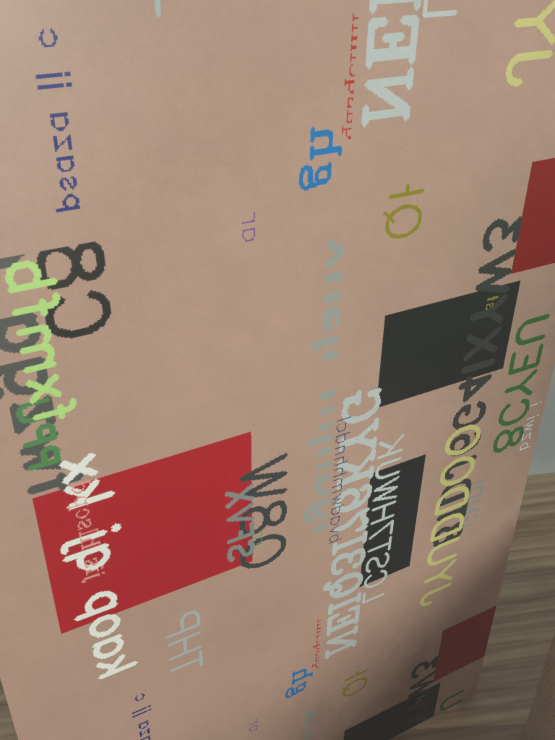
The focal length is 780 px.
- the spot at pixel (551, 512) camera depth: 450 millimeters
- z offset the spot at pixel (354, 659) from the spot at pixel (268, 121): 122 millimeters
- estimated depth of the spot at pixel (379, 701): 309 millimeters
